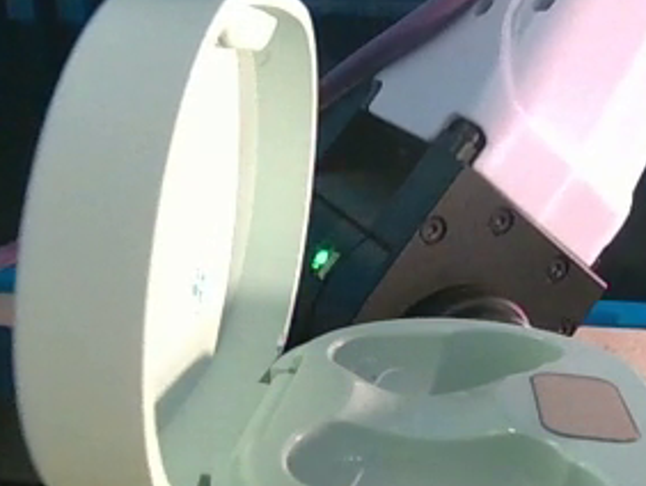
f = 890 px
At what distance from the camera does pixel x=406, y=72 appear? [centimetres] No need to be exact. Write numbers in words.
=> twenty-three centimetres
How far does pixel x=454, y=40 sit from pixel x=624, y=459? [centimetres] No need to be exact. Write numbers in words.
=> sixteen centimetres
Could you tell me how far apart pixel x=353, y=310 and pixel x=454, y=196 really are? [centimetres] No need to be exact. Write numbers in words.
=> three centimetres
Find the distance between pixel x=262, y=253 and the camera. [centimetres] No need to be exact. Write numbers in words.
=> ten centimetres
Where along the depth axis is pixel x=624, y=459, counting from the camera? [centimetres] No need to be exact. Write numbers in words.
=> seven centimetres
Report the point-to-point distance between pixel x=443, y=106 and pixel x=262, y=253. [centimetres] No need to be exact. Write numbers in words.
=> eleven centimetres
distance camera pixel x=443, y=106
[centimetres] No need to be exact. Write numbers in words.
=> twenty centimetres
Need to know the nearer one: pixel x=454, y=196 or pixel x=454, y=40.
=> pixel x=454, y=196
